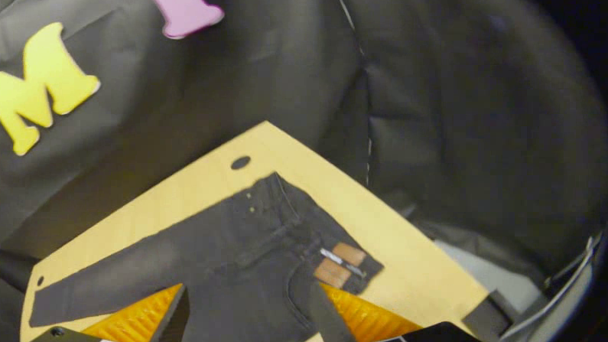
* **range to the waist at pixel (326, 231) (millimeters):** 309
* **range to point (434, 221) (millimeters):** 922
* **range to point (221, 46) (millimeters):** 529
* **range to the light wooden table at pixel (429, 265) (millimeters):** 240
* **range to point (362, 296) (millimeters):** 236
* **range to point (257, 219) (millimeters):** 362
